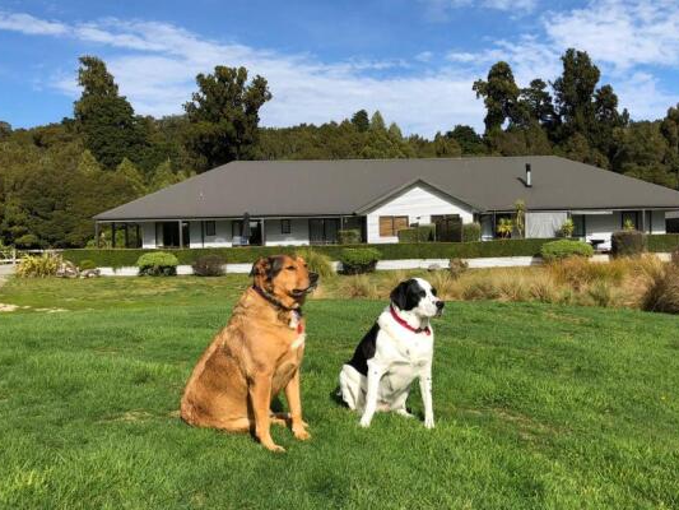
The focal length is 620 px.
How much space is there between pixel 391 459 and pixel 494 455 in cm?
77

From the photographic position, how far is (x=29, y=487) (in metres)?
3.37

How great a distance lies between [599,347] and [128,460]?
759cm

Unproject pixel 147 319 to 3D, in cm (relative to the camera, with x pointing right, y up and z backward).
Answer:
(-380, -127, -1230)

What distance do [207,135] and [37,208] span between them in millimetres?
16103

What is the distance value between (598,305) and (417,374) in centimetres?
1223

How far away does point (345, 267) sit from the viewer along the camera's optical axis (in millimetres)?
32436

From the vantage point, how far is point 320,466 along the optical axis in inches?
160

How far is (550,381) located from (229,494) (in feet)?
15.2

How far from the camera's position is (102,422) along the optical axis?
4952 millimetres

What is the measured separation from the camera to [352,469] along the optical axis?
13.1 feet

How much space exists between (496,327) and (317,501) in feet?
27.3

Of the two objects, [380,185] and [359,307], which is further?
[380,185]

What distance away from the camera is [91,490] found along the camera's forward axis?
344 cm

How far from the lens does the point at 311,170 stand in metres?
45.0

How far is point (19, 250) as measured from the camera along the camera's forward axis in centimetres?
4703

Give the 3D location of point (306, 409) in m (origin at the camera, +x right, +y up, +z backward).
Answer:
(-0.30, -1.41, -5.64)

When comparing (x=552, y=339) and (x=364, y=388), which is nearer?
(x=364, y=388)

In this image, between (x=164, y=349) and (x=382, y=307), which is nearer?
(x=164, y=349)

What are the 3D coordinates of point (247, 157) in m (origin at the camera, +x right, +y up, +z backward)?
(-8.96, 9.53, -60.80)

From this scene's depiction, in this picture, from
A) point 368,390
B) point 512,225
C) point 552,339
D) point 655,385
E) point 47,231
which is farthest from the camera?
point 47,231

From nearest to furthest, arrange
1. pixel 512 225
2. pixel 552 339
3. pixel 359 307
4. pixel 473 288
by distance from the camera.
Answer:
pixel 552 339 → pixel 359 307 → pixel 473 288 → pixel 512 225

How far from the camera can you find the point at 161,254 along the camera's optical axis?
105 ft
